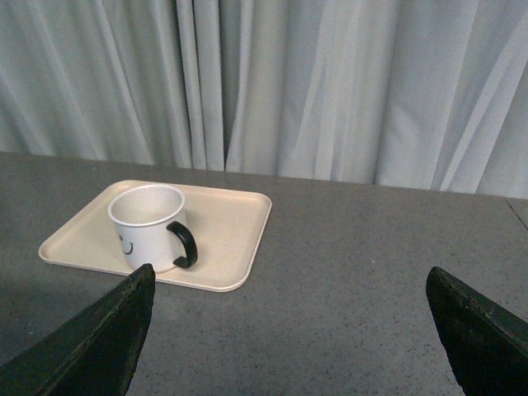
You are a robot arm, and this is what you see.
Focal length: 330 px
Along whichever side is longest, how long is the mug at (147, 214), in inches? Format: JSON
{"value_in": 4.7}
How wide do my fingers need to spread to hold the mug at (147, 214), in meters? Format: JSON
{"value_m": 0.082}
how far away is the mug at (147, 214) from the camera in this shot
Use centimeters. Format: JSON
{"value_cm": 45.4}
